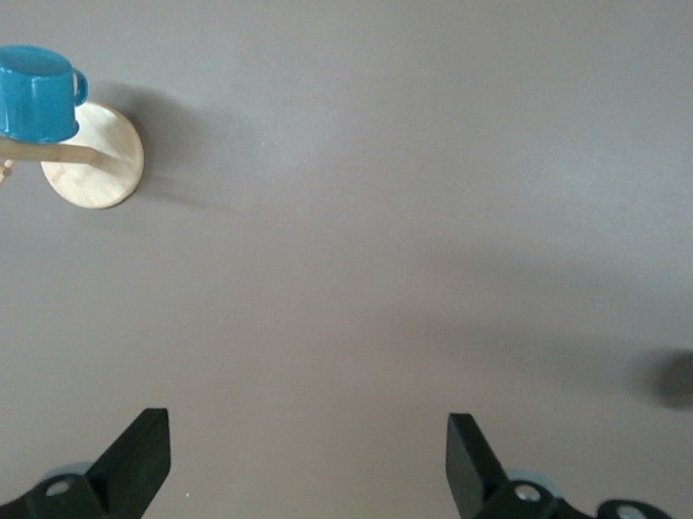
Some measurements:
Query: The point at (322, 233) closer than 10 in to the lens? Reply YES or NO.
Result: NO
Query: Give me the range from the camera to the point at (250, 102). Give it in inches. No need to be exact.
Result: around 23 in
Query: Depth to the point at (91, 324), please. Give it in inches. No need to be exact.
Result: around 25 in
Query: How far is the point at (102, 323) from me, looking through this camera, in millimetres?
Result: around 629 mm
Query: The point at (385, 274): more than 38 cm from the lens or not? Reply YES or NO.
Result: YES
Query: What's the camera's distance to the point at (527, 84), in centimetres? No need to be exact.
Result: around 56 cm
